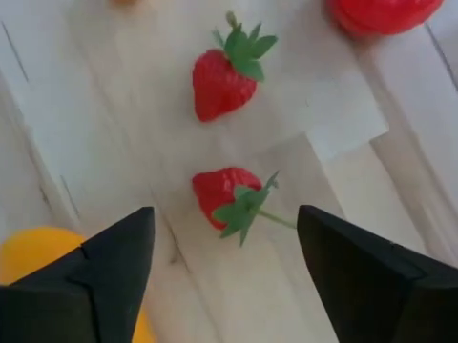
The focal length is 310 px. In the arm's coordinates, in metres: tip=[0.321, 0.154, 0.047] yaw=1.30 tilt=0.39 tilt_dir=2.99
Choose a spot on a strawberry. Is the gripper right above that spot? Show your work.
Strawberry: pixel (230, 201)
Where the gripper would land: (231, 212)
Offset right in the picture ≈ 0.000 m
Offset up in the picture ≈ 0.005 m
Picture right, in the arm's axes = (cos(yaw), sin(yaw)) = (cos(1.30), sin(1.30)) = (0.267, 0.964)
Picture up, in the arm's axes = (-sin(yaw), cos(yaw)) = (-0.964, 0.267)
Move = offset right * picture right + offset up * picture up = 0.000 * (0.267, 0.964) + 0.005 * (-0.964, 0.267) = (-0.005, 0.001) m
Goal = tip + move = (0.321, 0.154) + (-0.005, 0.001) = (0.316, 0.155) m
Length of the move = sqrt((-0.005)^2 + 0.001^2) = 0.005 m
Lined up (within 0.02 m)? 0.005 < 0.02, so yes
